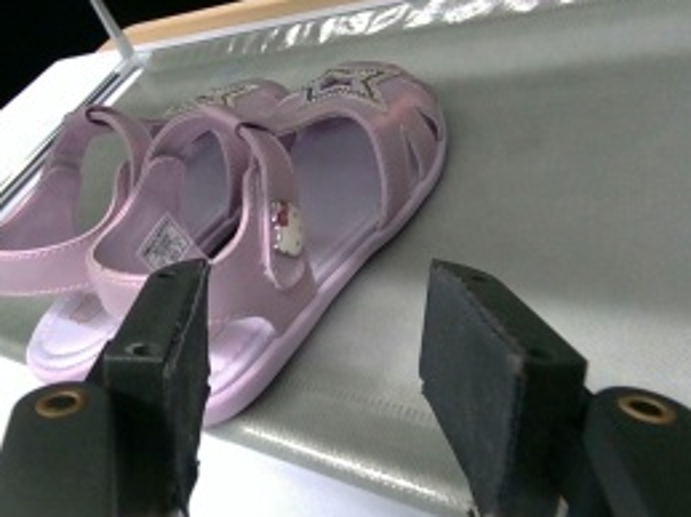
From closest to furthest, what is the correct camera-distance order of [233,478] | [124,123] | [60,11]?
[233,478], [124,123], [60,11]

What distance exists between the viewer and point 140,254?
7.64 inches

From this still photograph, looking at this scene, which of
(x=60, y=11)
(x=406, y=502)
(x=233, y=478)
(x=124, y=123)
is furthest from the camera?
(x=60, y=11)

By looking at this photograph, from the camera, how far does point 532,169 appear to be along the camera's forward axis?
0.22m

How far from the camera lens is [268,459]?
0.18 metres

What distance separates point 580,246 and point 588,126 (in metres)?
0.06

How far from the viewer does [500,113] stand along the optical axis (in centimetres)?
24.8

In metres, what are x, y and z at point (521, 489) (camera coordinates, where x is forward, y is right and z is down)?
(0.079, 0.022, 0.030)

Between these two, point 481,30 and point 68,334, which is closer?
point 68,334

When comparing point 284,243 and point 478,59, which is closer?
point 284,243

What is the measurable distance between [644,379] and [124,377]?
0.447 ft

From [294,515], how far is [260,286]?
6.5cm

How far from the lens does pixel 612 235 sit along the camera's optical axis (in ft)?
0.62

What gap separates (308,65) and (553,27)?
0.417 feet

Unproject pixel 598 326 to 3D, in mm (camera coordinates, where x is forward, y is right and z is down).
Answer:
(171, 69, 19)

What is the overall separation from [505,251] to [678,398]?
0.216ft

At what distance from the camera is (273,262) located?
16.3 centimetres

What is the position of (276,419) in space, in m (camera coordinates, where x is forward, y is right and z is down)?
(0.179, -0.022, 0.050)

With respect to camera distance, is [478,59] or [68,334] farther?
[478,59]

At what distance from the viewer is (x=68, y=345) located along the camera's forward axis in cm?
20.5

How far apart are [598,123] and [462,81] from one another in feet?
0.23

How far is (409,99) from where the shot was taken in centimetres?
22.5

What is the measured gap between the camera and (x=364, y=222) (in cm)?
21.5
